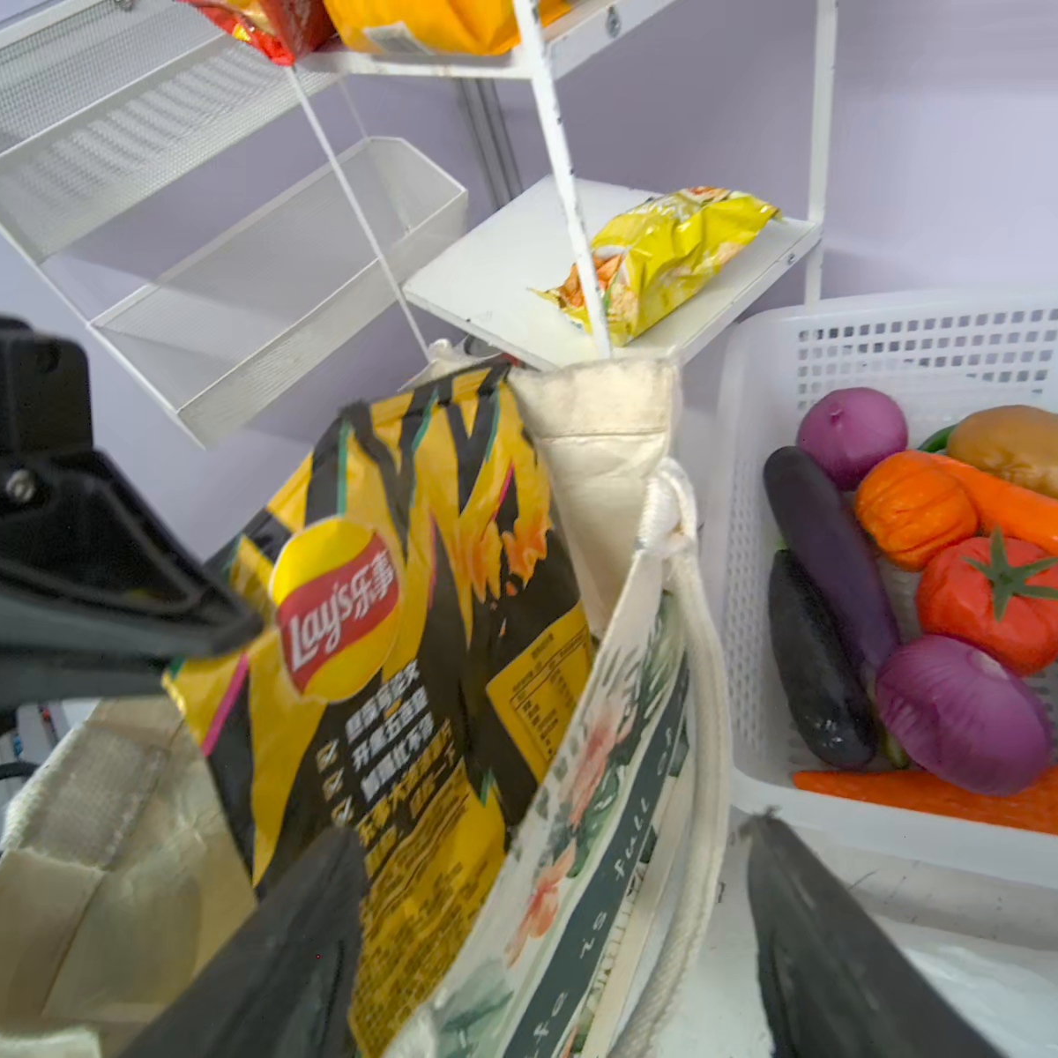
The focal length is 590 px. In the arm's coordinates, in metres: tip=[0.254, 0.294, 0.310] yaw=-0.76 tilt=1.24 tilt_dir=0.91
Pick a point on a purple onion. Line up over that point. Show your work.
Purple onion: pixel (964, 718)
Where the gripper would land: (704, 1023)
Error right in the image ≈ 0.144 m
Error up in the image ≈ 0.091 m
Image right, in the arm's axes = (cos(yaw), sin(yaw)) = (cos(-0.76), sin(-0.76)) = (0.725, -0.689)
Image up, in the arm's axes = (-sin(yaw), cos(yaw)) = (0.689, 0.725)
Move = error right × image right + error up × image up = 0.144 × (0.725, -0.689) + 0.091 × (0.689, 0.725) = (0.167, -0.033) m
Target = tip + move = (0.254, 0.294) + (0.167, -0.033) = (0.421, 0.261) m
Distance to move = √(0.167² + (-0.033)²) = 0.170 m
Lined up already (within 0.02 m)? 0.170 ≥ 0.02, so no
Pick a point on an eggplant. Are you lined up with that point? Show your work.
Eggplant: pixel (823, 689)
Where the gripper would land: (704, 1023)
Error right in the image ≈ 0.097 m
Error up in the image ≈ 0.132 m
Image right, in the arm's axes = (cos(yaw), sin(yaw)) = (cos(-0.76), sin(-0.76)) = (0.725, -0.689)
Image up, in the arm's axes = (-sin(yaw), cos(yaw)) = (0.689, 0.725)
Move = error right × image right + error up × image up = 0.097 × (0.725, -0.689) + 0.132 × (0.689, 0.725) = (0.161, 0.029) m
Target = tip + move = (0.254, 0.294) + (0.161, 0.029) = (0.415, 0.323) m
Distance to move = √(0.161² + 0.029²) = 0.164 m
Lined up (within 0.02 m)? 0.164 ≥ 0.02, so no
